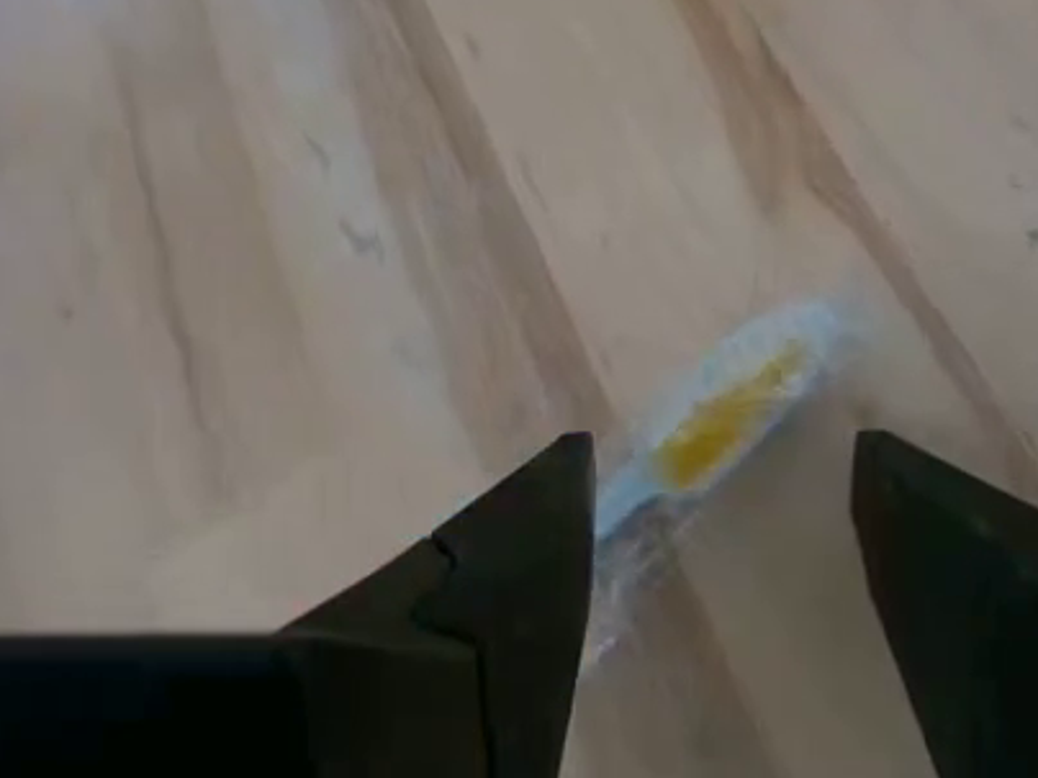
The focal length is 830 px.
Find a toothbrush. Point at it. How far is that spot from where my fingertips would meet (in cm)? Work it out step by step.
Where the fingertips would meet: at (721, 463), depth ≈ 10.9 cm
Toothbrush: at (759, 373), depth ≈ 12.0 cm
Forward = object depth − fingertip depth = 12.0 − 10.9 = 1.1 cm
Right of the fingertips ≈ 0.6 cm
Down from the fingertips ≈ -1.1 cm
Total distance = √(forward² + right² + down²) = √(1.1² + 0.6² + (-1.1)²) = 1.7 cm
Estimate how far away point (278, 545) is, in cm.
14.4
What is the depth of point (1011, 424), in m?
0.107
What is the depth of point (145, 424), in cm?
16.0
